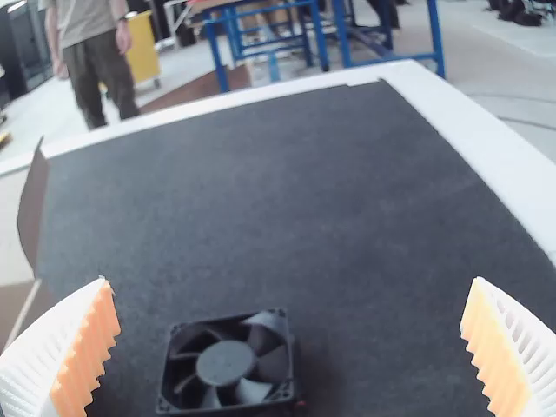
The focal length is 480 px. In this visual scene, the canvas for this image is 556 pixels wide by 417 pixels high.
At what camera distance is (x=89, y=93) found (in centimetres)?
227.5

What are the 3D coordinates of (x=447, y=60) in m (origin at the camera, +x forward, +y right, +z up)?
(3.767, 1.429, 1.389)

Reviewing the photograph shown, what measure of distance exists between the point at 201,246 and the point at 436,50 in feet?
10.28

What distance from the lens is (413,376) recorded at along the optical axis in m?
0.31

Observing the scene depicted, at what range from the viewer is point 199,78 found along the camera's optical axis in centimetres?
301.8

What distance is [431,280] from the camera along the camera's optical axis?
39.1 centimetres

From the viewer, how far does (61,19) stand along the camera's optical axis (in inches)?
78.98

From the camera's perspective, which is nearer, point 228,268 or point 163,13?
point 228,268

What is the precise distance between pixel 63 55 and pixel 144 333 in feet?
7.41

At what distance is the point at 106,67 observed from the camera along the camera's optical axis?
2207mm

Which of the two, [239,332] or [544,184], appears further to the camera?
[544,184]

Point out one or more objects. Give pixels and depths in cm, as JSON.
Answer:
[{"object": "fan", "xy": [228, 363], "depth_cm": 31.0}]

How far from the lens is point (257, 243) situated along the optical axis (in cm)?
49.6

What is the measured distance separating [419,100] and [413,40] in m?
3.92

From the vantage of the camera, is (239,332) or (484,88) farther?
(484,88)

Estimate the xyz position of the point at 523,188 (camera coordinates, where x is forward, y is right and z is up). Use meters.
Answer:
(0.493, 0.278, 0.036)

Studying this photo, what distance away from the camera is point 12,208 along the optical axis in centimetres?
37.4

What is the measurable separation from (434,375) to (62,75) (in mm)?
2485
